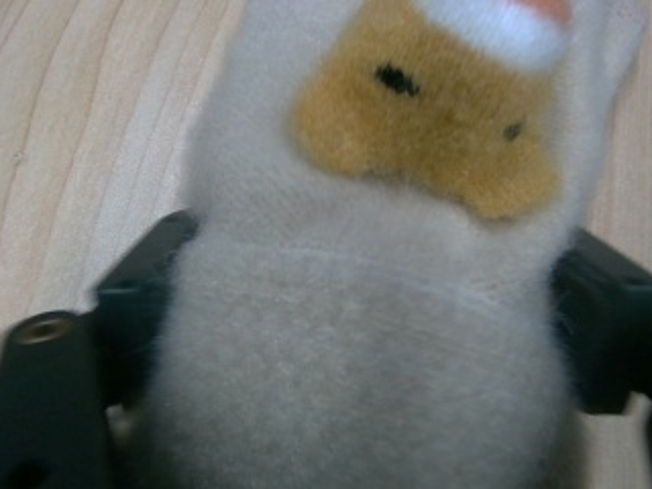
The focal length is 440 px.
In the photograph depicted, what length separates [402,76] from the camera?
6.9 centimetres

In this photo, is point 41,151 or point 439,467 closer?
point 439,467

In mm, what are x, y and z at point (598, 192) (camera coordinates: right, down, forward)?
(71, -14, 114)

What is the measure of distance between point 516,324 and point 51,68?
13.7 cm

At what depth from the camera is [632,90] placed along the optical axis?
0.406 feet

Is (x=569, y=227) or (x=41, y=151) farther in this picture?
(x=41, y=151)

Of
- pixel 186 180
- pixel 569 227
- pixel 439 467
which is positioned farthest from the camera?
pixel 186 180

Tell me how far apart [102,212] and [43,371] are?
6.1 cm

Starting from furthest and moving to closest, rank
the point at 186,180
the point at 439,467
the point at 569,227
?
the point at 186,180, the point at 569,227, the point at 439,467

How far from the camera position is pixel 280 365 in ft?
0.206

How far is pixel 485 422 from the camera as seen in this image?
64mm

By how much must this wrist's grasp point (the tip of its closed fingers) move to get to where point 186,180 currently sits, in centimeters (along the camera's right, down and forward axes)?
(-4.1, -1.2, 0.6)

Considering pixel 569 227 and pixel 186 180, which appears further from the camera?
pixel 186 180

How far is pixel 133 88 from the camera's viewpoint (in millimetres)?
123

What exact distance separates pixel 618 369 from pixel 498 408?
0.022m

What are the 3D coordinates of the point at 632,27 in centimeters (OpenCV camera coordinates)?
(9.1, -6.4, 12.9)

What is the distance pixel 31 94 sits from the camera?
122 millimetres

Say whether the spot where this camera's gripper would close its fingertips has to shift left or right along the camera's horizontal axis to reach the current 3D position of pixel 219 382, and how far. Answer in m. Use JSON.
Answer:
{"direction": "left", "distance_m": 0.021}

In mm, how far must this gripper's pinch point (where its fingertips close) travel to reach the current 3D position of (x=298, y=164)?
36

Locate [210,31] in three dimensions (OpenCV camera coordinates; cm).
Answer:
(-3.4, -6.2, 12.9)

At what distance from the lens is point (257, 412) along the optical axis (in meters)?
0.062

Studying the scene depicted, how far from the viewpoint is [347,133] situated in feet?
0.240

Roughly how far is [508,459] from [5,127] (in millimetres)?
141

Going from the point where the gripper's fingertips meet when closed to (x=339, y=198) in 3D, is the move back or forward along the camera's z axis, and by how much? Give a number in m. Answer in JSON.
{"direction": "back", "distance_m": 0.035}

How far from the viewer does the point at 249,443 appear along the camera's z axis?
0.199 feet

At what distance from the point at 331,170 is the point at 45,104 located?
9.5 centimetres

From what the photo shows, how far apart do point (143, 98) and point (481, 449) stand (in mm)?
116
